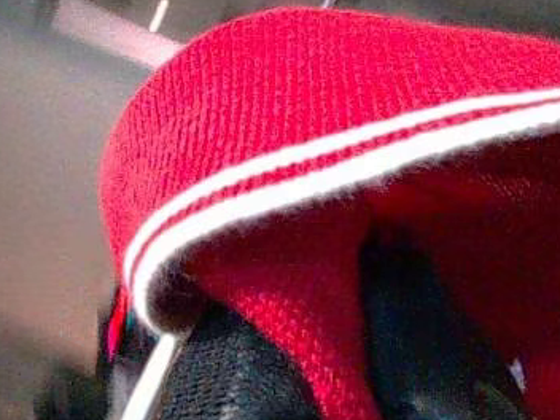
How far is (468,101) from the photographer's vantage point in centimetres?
6.3

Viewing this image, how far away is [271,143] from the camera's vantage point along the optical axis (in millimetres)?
63

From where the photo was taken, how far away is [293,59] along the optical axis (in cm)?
7.3

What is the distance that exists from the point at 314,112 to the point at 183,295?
0.024 metres

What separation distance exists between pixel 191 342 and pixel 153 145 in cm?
2.3

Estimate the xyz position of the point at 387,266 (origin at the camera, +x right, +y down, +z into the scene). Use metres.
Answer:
(0.012, 0.006, 0.071)

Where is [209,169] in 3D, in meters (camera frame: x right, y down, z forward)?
(-0.007, -0.004, 0.064)

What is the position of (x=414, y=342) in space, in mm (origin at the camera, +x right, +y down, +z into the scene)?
(13, 13, 62)

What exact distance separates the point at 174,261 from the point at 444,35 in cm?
4.1

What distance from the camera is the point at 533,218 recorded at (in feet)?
0.297

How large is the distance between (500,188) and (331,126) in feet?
0.111

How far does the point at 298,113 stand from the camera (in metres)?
0.066

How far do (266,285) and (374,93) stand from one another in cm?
2.3

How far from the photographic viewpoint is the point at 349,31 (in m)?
0.077

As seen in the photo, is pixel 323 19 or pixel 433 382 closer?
pixel 433 382

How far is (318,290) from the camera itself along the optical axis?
0.208ft

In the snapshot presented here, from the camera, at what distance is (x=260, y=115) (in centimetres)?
6.6

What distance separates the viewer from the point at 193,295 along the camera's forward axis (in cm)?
7.1

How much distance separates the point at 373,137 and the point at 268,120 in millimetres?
11

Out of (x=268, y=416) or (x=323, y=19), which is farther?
(x=323, y=19)
